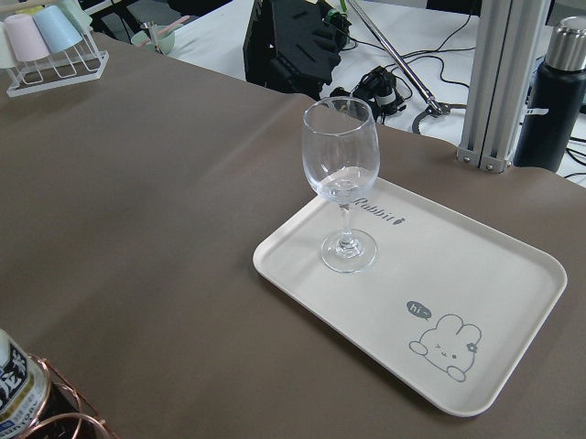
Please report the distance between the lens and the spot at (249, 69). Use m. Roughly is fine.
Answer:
Roughly 0.90 m.
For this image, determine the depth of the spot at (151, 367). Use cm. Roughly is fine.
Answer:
The spot at (151, 367) sits about 46 cm away.
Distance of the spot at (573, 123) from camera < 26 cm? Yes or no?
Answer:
No
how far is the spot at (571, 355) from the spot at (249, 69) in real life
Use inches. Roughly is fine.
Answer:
Close to 30 in.
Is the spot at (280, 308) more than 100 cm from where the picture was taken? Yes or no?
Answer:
No
